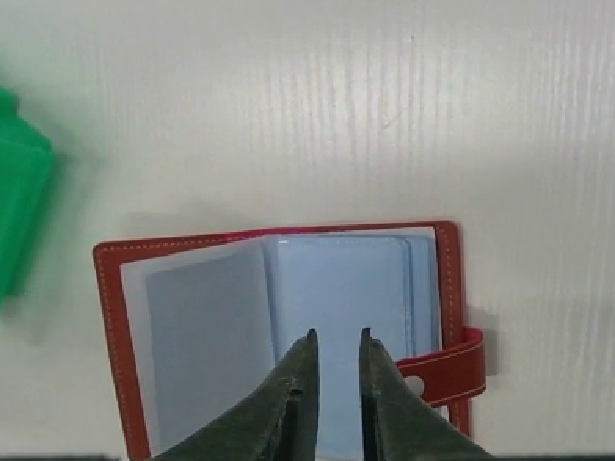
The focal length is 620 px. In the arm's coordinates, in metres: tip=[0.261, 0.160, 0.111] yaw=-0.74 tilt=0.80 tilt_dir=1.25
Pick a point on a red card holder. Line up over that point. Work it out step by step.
Red card holder: pixel (451, 372)
Going straight down, the gripper lands at: (446, 284)
Gap right in the picture ≈ 0.007 m
Gap up in the picture ≈ -0.029 m
Picture right, in the arm's axes = (cos(yaw), sin(yaw)) = (cos(-0.74), sin(-0.74)) = (0.738, -0.674)
Picture up, in the arm's axes = (-sin(yaw), cos(yaw)) = (0.674, 0.738)
Move = gap right × picture right + gap up × picture up = 0.007 × (0.738, -0.674) + (-0.029) × (0.674, 0.738) = (-0.014, -0.026) m
Goal = tip + move = (0.261, 0.160) + (-0.014, -0.026) = (0.247, 0.134) m
Length of the move = √((-0.014)² + (-0.026)²) = 0.030 m
Lined up before moving (within 0.02 m)? 0.030 ≥ 0.02, so no
